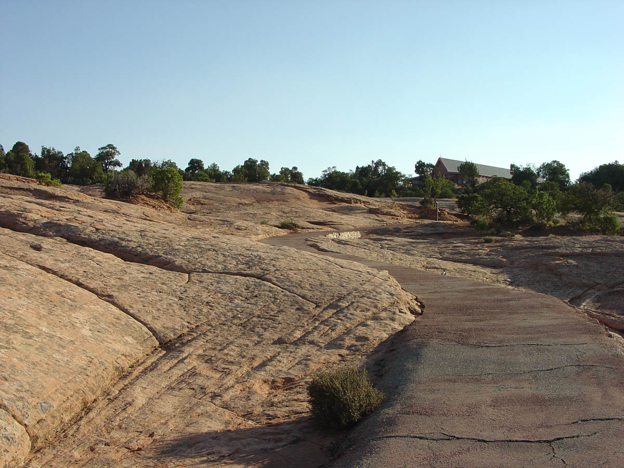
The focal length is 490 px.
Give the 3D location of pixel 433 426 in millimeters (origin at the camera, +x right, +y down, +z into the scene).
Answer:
(903, 1433, 3660)

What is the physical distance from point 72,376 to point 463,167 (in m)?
69.2

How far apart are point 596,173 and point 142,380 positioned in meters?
69.7

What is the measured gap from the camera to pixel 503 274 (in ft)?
41.6

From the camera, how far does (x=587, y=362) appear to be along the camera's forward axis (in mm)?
4891

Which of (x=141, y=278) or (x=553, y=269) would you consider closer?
(x=141, y=278)

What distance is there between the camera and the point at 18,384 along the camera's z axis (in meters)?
4.12

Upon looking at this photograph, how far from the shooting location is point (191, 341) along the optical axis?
599 cm

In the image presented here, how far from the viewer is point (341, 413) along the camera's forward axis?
4.18 metres

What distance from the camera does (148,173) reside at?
26.8 meters

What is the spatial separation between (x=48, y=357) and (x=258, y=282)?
12.1ft

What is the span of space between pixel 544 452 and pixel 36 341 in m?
4.52

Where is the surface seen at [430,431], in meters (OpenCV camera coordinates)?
(0.87, 1.44, 3.59)

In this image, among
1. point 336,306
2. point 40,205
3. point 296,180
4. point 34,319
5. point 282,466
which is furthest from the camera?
point 296,180

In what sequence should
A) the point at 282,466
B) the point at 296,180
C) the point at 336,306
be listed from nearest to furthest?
the point at 282,466
the point at 336,306
the point at 296,180

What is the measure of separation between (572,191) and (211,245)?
76.2 feet

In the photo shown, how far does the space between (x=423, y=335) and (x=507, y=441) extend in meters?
2.72

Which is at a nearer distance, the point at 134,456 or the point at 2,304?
the point at 134,456

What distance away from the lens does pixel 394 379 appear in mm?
4840

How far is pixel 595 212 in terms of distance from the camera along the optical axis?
960 inches

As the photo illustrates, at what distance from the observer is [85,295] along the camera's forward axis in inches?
251

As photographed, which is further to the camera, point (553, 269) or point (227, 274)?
point (553, 269)

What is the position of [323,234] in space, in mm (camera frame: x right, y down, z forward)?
(482, 34, 21219)
